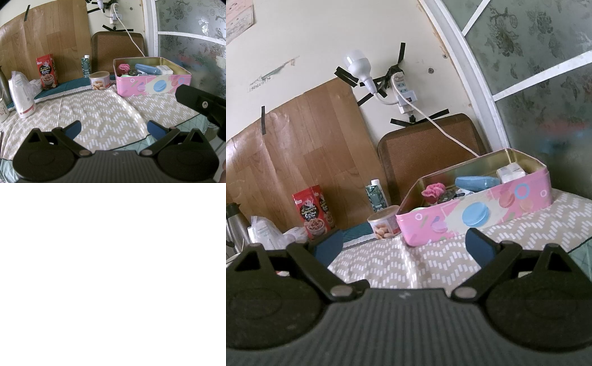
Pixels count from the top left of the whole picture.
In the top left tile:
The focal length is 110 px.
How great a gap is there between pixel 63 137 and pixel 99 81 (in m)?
0.34

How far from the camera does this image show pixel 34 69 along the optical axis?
0.51m

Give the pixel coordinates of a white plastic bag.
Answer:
(21, 96)

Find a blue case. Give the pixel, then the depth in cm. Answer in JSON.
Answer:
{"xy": [147, 69], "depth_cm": 48.2}

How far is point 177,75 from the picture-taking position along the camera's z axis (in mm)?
324

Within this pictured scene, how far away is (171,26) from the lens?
48.4 centimetres

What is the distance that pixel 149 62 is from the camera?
599 millimetres

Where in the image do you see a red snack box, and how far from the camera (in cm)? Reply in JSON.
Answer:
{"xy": [47, 72], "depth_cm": 46.1}

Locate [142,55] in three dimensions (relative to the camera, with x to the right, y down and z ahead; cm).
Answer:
(18.7, -29.1, 68.1)

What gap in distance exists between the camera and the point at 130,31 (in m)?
0.64

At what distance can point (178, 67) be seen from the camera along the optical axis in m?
0.43

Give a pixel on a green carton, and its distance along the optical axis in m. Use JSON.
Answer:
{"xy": [86, 66], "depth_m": 0.574}

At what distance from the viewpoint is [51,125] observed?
0.26 metres

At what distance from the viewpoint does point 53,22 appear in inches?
16.68

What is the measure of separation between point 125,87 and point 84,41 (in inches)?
17.11

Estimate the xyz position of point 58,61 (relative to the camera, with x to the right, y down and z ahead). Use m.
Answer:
(-0.354, -0.219, 0.555)

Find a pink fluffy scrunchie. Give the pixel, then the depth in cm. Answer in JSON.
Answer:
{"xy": [124, 67], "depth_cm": 50.3}

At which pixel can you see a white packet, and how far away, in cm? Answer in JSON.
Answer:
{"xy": [165, 69], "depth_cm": 47.9}

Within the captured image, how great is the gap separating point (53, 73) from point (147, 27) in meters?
0.70

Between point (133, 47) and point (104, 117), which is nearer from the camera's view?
point (104, 117)

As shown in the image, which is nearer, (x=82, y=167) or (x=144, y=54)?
(x=82, y=167)

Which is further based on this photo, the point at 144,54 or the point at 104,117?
the point at 144,54

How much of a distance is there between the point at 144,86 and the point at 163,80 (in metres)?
0.07
